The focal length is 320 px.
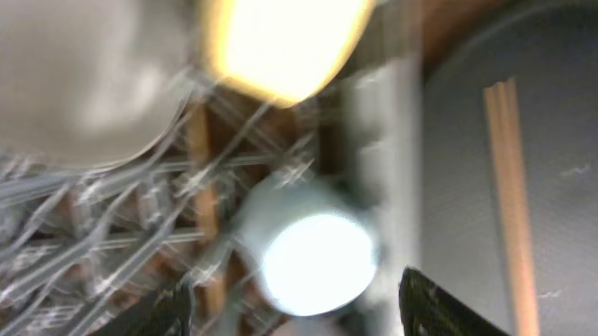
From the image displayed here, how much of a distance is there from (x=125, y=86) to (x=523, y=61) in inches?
11.46

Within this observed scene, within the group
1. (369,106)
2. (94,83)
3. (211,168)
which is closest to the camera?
(94,83)

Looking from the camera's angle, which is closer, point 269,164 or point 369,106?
point 369,106

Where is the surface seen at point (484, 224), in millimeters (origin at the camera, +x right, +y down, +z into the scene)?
(160, 49, 277)

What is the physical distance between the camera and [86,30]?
0.525 ft

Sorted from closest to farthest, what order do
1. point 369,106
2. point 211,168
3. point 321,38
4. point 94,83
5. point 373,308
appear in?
point 321,38 → point 94,83 → point 369,106 → point 373,308 → point 211,168

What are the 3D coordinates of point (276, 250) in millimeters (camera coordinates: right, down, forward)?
(-11, 40, 158)

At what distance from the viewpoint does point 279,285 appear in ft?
0.527

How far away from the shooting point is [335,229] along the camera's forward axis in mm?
160

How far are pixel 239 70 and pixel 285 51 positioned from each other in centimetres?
2.8

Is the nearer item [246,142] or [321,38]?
[321,38]

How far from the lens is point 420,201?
0.269 metres

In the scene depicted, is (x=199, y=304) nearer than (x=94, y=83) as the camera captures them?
No

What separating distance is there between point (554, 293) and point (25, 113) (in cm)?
40.3

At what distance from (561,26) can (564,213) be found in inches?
6.19

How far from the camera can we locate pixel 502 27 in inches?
10.01

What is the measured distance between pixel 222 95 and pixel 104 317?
0.654ft

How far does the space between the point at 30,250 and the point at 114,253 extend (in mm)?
61

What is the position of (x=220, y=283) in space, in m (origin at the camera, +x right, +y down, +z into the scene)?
(-0.064, 0.094, 0.260)

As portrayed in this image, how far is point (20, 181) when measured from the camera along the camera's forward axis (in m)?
0.236

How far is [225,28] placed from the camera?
5.41 inches

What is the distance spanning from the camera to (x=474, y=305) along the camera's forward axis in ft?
0.944

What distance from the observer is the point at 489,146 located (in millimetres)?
267
